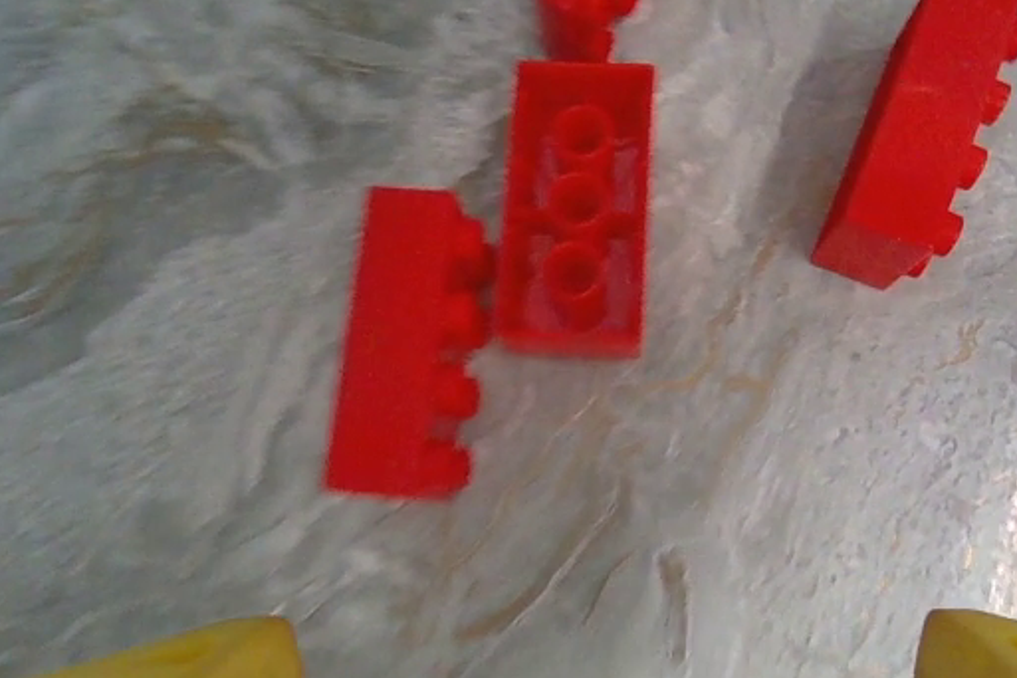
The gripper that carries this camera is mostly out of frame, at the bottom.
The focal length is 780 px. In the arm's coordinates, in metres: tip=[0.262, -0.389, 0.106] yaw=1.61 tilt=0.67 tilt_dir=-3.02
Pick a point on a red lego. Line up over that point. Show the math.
Red lego: at (914, 155)
Going straight down, the gripper lands at: (629, 604)
Gap right in the image: about 0.060 m
Gap up in the image: about 0.091 m
Image right, in the arm's axes = (cos(yaw), sin(yaw)) = (cos(1.61), sin(1.61)) = (-0.039, 0.999)
Image up, in the arm's axes = (-sin(yaw), cos(yaw)) = (-0.999, -0.039)
Move = gap right * image right + gap up * image up = 0.060 * (-0.039, 0.999) + 0.091 * (-0.999, -0.039) = (-0.093, 0.056) m
Target = tip + move = (0.262, -0.389) + (-0.093, 0.056) = (0.169, -0.333) m
Distance to move = sqrt((-0.093)^2 + 0.056^2) = 0.109 m
Lined up to begin with (within 0.02 m)? 0.109 >= 0.02, so no
